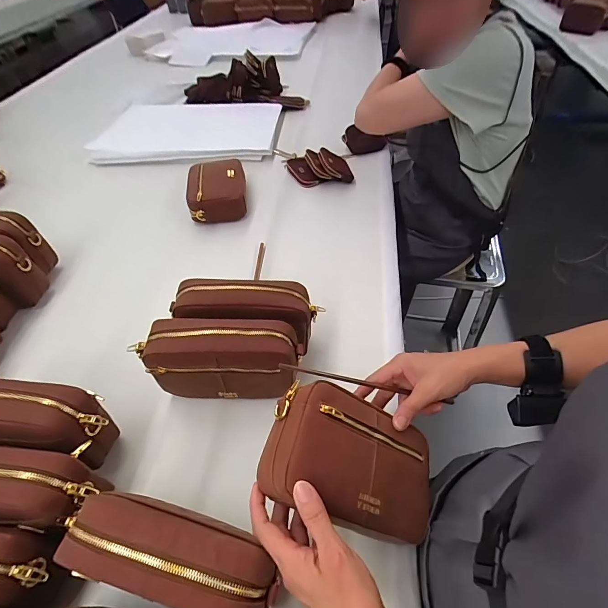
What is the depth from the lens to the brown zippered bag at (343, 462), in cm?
37.8
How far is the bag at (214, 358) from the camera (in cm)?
47.5
